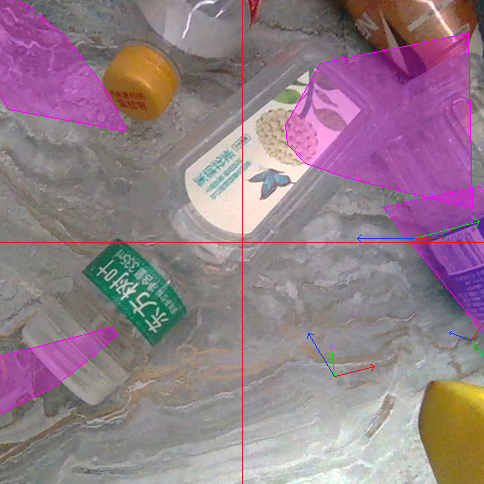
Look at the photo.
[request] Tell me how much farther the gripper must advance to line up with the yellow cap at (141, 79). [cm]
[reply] 12.5
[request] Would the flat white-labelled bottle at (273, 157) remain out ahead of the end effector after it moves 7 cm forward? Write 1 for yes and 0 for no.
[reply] 1
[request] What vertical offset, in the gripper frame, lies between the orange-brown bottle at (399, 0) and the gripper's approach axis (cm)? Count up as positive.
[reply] 8.3
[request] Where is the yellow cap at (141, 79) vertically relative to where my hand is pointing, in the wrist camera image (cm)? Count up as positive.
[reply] 5.0
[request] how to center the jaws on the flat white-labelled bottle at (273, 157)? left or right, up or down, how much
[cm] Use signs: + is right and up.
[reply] (3.0, 2.7)
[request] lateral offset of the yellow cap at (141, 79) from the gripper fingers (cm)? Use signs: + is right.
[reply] -2.0
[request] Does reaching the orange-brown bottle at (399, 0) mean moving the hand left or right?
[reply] right
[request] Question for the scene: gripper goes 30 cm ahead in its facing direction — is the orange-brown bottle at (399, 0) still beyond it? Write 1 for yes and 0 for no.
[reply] 0
